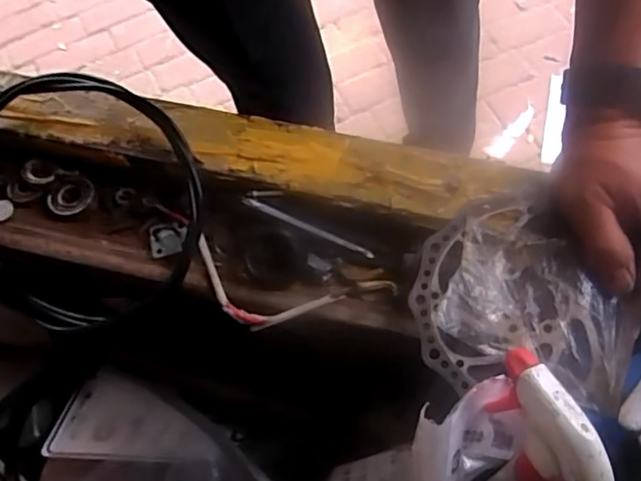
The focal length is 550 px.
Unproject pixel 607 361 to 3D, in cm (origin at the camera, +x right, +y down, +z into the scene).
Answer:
(17.6, 7.4, 31.0)

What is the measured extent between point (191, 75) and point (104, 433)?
3.366 ft

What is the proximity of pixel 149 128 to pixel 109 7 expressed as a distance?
1.288m

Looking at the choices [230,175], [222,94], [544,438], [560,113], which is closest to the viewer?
[544,438]

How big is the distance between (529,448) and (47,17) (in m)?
1.672

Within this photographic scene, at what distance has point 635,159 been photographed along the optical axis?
0.317 metres

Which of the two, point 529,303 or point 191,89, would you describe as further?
point 191,89

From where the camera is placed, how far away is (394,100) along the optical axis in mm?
1191

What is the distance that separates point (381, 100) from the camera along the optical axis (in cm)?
122.2

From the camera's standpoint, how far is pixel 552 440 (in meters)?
0.262

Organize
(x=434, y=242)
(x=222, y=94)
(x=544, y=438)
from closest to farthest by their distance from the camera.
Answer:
(x=544, y=438), (x=434, y=242), (x=222, y=94)

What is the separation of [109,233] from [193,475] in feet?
0.677

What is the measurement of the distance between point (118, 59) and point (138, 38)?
0.248 feet

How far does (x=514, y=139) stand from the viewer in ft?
3.749

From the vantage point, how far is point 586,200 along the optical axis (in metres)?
0.329

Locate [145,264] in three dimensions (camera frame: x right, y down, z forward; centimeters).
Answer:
(-12.6, 1.9, 44.0)

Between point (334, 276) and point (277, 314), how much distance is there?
49 millimetres

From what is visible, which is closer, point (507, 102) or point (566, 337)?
point (566, 337)

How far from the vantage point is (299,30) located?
2.005ft

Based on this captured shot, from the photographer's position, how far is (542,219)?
1.138ft

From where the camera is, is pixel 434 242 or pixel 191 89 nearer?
pixel 434 242

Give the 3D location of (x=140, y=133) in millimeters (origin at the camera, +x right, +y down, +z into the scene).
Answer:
(-129, -79, 444)

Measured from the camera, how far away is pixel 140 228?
452 millimetres
